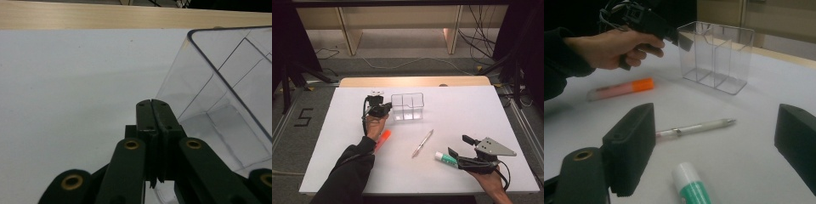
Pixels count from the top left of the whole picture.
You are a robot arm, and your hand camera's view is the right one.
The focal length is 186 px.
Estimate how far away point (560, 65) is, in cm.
27.4
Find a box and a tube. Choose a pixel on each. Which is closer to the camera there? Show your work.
Box: at (716, 57), depth ≈ 31.1 cm
Tube: at (692, 188), depth ≈ 17.3 cm
Comparison: 17.3 < 31.1
Answer: tube
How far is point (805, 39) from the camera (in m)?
1.533
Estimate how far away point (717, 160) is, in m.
0.227
